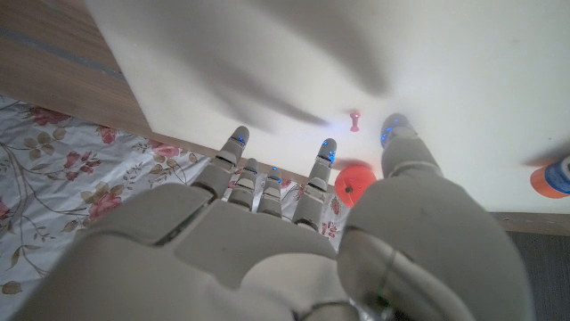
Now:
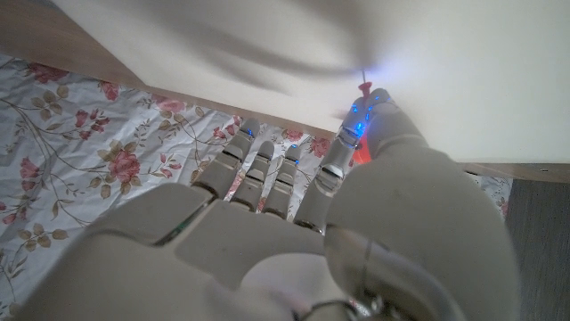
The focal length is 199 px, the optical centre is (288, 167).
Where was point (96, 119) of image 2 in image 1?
[87, 161]
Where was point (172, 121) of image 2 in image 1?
[164, 166]
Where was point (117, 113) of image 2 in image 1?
[110, 156]
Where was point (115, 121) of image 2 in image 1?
[106, 164]
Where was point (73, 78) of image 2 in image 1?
[73, 122]
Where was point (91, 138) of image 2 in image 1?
[77, 179]
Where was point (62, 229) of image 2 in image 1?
[17, 281]
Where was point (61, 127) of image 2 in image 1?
[47, 168]
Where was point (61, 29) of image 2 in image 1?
[83, 80]
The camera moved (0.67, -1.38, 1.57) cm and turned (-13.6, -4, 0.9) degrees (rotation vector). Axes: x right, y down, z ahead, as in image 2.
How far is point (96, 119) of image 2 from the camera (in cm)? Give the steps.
Same point in image 1: (87, 161)
Lens distortion: small
Corrected for the turn = (87, 161) rotated by (13.6, 4, -0.9) degrees = (107, 117)
Parallax in x = 107 - 96 = 11 px
Pixels from centre = 107 - 288 = -181 px
Depth = (focal length * move right - pixels from centre * move ahead) / parallax = (199 * 0.67 - (-181) * 1.57) / 11 = (133.33 - (-284.17)) / 11 = 417.5 / 11 = 38.0 cm
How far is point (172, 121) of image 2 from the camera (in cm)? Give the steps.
Same point in image 1: (164, 166)
Lens distortion: small
Corrected for the turn = (164, 166) rotated by (13.6, 4, -0.9) degrees = (179, 121)
Parallax in x = 179 - 172 = 7 px, too small to triangulate
Estimated depth ~ 42.7 cm
